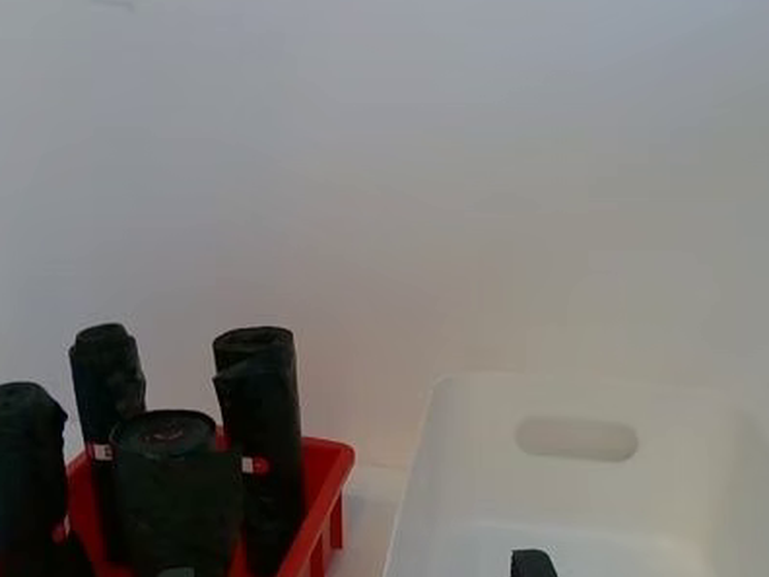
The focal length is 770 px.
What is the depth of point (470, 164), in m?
0.517
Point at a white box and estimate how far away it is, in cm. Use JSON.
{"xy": [674, 527], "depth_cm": 50.3}
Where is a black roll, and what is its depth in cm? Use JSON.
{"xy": [255, 358], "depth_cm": 42.7}
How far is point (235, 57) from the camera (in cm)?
53.5
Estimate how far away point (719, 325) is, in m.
0.510
